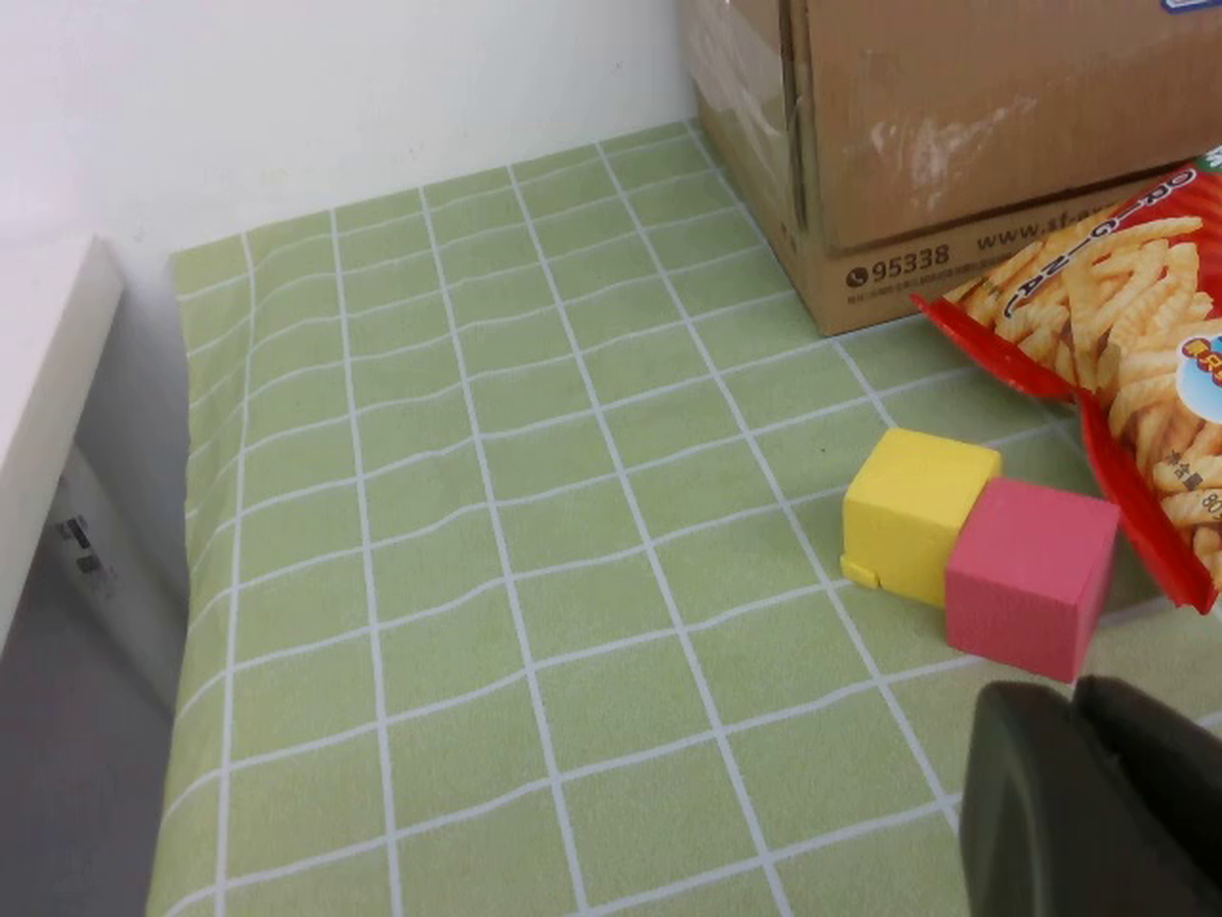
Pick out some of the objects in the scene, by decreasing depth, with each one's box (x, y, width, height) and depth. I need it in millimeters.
cardboard box: [680, 0, 542, 332], 399 mm
red snack bag: [918, 147, 304, 466], 345 mm
yellow cube: [842, 428, 160, 180], 330 mm
pink cube: [947, 478, 172, 204], 306 mm

